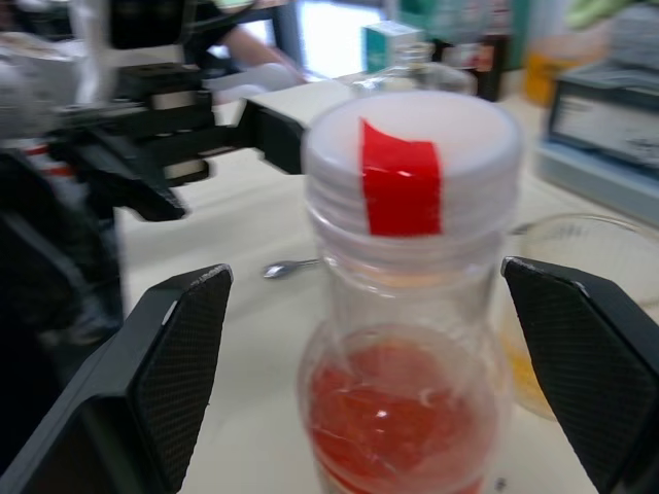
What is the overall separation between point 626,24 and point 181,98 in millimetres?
397

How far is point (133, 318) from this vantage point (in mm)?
69

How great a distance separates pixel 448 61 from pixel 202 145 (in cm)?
45.8

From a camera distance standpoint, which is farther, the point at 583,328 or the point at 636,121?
the point at 636,121

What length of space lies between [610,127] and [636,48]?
78 millimetres

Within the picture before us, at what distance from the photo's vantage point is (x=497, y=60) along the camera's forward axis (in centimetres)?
53.6

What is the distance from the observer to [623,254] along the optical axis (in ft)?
0.68

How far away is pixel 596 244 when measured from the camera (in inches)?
8.26

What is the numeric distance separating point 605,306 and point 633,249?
17.2 centimetres

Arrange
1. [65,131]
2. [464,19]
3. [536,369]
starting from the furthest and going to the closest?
[464,19] → [65,131] → [536,369]

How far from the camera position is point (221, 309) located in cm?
9.4

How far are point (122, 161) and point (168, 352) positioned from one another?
10.9cm

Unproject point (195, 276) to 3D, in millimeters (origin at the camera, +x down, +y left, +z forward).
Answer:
(7, 29, 88)

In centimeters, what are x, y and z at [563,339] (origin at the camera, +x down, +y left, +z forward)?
(1.9, -4.5, 7.7)

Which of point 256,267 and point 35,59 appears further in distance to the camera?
point 256,267

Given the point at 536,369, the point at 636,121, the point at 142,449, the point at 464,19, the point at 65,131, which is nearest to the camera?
the point at 142,449

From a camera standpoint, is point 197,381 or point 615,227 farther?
point 615,227

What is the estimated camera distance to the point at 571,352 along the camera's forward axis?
0.07 meters

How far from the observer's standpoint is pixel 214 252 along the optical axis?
0.36m

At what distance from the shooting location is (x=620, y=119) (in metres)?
0.34

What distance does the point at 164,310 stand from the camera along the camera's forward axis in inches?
2.76

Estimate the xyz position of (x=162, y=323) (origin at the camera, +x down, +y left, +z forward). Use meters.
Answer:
(0.013, 0.028, 0.067)
